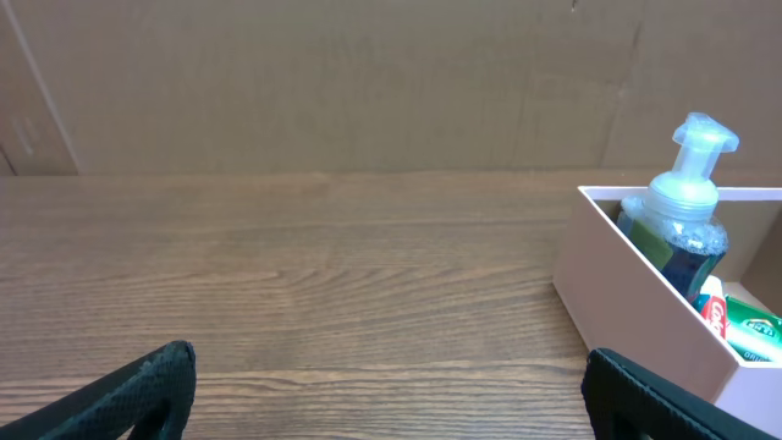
- For this image, determine the depth of the green packet.
- About 29.9 centimetres.
- Say whether the arm needs to shift left or right to align with the green packet.
- Right.
